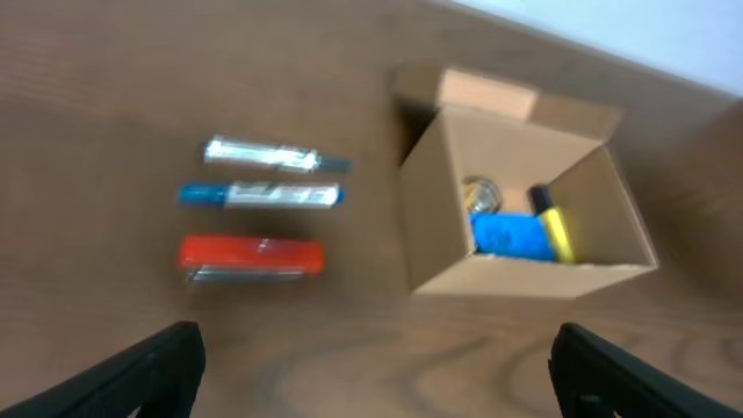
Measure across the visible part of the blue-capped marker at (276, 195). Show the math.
Real size ≈ 13.8 cm
Endpoints: (179, 194), (344, 196)
Size in pixels = √((344 - 179)² + (196 - 194)²) = 165 px
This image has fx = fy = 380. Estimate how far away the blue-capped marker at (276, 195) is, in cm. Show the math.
Depth = focal length · real size / size in pixels = 380 · 13.8 / 165 = 31.8 cm
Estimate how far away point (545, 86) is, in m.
0.581
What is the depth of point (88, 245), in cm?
27.5
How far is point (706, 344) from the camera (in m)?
0.440
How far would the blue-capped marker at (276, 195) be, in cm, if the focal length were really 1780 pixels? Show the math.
Depth = focal length · real size / size in pixels = 1780 · 13.8 / 165 = 148.9 cm
